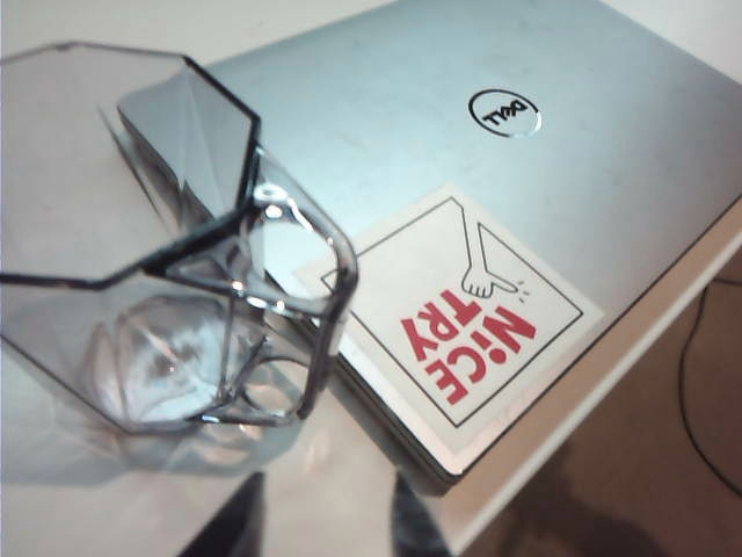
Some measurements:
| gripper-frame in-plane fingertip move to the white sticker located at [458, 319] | 39mm right; 34mm down |
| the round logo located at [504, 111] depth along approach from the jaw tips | 230mm |
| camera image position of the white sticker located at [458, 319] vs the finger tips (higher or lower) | higher |
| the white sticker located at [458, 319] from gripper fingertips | 119mm |
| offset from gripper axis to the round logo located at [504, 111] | 74mm right; 20mm up |
